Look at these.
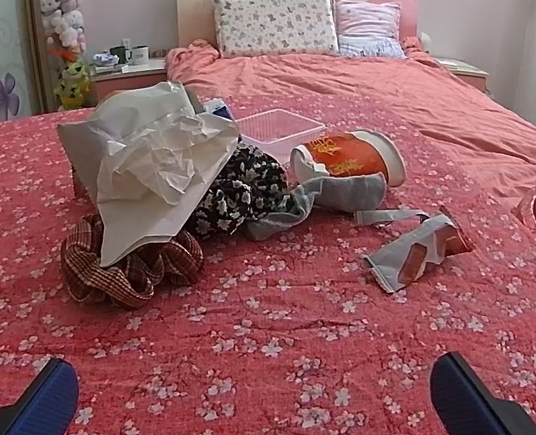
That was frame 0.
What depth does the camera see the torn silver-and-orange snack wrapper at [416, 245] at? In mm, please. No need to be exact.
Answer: Approximately 281 mm.
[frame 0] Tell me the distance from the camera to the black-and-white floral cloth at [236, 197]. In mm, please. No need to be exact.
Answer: That's 293 mm.
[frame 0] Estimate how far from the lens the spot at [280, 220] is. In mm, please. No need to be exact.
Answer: Roughly 305 mm.
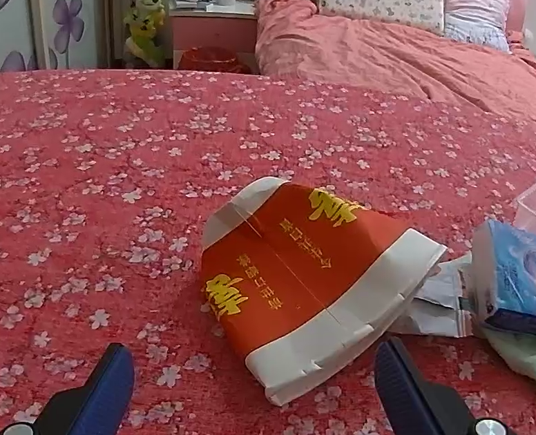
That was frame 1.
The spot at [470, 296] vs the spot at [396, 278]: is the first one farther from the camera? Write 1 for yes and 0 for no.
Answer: 1
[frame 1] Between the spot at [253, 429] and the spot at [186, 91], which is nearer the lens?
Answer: The nearer one is the spot at [253, 429].
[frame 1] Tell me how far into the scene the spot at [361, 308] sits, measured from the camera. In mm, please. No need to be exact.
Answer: Roughly 165 mm.
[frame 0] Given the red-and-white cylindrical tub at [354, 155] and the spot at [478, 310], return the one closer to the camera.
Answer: The nearer one is the spot at [478, 310].
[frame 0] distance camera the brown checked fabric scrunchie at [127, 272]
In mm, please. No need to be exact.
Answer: About 237 mm from the camera.
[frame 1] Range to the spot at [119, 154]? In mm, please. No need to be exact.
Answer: 277 mm or so.
